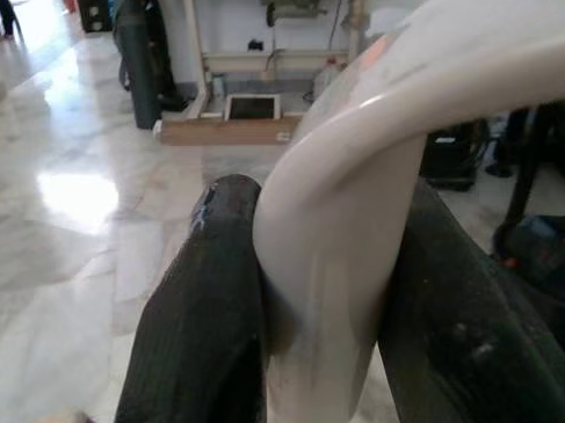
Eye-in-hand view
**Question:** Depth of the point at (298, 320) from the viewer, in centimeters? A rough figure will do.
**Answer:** 7

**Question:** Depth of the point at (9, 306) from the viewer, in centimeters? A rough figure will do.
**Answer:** 117

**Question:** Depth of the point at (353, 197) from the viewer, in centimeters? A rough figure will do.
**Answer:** 6

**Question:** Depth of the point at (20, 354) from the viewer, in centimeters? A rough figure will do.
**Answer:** 104

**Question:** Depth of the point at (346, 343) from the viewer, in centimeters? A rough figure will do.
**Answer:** 8

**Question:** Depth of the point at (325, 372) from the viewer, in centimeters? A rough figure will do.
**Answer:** 8

